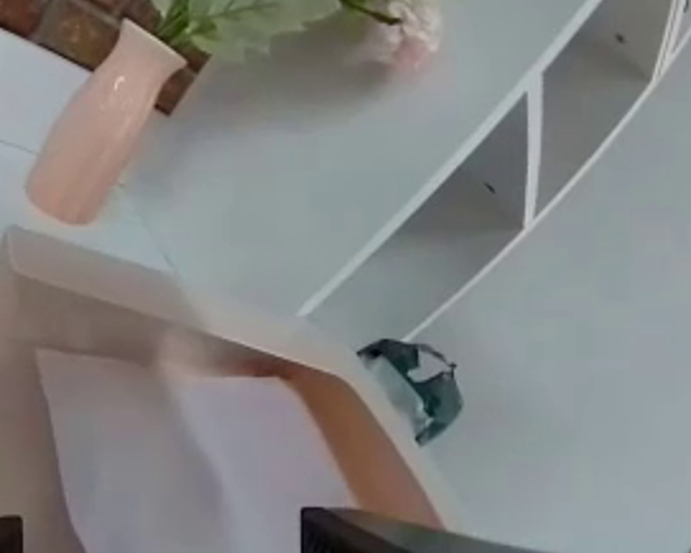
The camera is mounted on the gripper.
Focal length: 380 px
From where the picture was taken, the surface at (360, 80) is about 24 centimeters away.
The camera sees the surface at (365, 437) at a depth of 21 centimeters.
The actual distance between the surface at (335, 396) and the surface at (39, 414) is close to 16 centimeters.
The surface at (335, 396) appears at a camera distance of 22 centimeters.
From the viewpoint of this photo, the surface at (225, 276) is 25 centimeters away.
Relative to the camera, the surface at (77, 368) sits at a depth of 12 centimeters.
